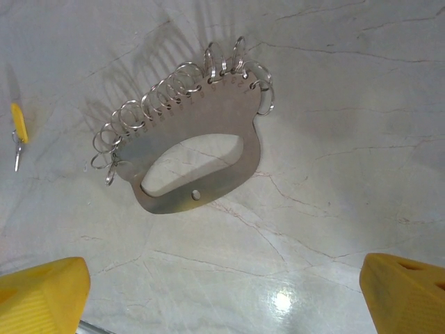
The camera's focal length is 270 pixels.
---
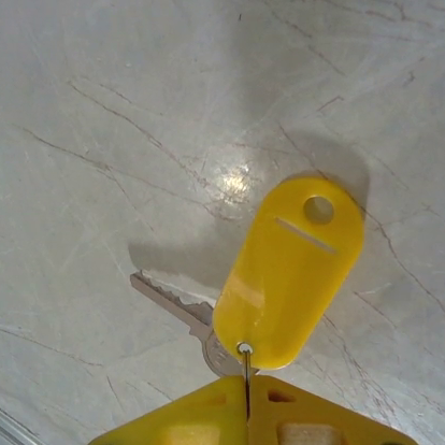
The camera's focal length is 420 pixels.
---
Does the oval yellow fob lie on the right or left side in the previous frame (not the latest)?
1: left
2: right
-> 1
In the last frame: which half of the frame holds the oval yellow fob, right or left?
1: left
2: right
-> 2
